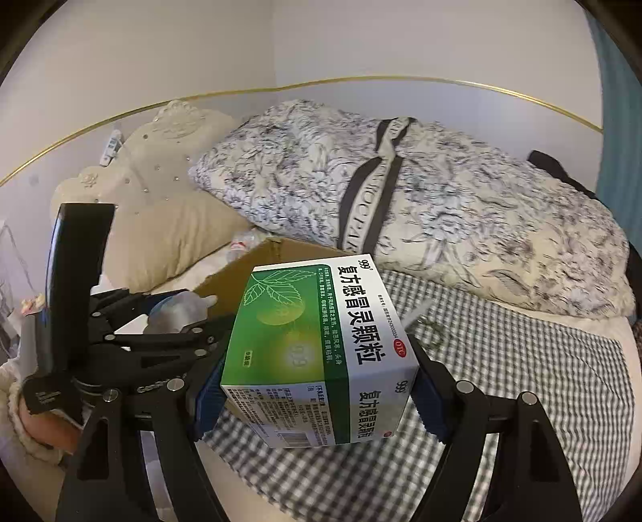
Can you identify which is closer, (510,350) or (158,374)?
(158,374)

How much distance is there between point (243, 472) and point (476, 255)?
23.01 inches

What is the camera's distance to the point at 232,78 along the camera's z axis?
1156 millimetres

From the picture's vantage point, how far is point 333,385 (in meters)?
0.081

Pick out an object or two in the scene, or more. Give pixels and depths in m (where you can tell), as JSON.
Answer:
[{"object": "cardboard box", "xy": [289, 253], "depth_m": 0.468}, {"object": "checked cloth", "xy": [522, 361], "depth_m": 0.332}, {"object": "small ring", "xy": [435, 329]}]

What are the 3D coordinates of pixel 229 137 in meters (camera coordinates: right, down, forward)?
(-0.380, -0.552, 0.879)

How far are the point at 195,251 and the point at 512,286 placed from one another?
828mm

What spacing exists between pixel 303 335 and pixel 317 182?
0.626 m

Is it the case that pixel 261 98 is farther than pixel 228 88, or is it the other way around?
pixel 261 98

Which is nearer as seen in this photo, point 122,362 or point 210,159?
point 122,362

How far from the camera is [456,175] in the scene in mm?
604

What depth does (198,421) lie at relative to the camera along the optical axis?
62 millimetres

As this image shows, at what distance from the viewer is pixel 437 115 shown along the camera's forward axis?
96.8cm

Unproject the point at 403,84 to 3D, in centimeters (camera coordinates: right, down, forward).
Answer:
(43.3, -96.9, 97.9)

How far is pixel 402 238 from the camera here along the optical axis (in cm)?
54.9

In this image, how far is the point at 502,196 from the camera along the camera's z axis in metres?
0.505

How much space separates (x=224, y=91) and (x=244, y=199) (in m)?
1.047

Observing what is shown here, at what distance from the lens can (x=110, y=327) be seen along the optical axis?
131 mm
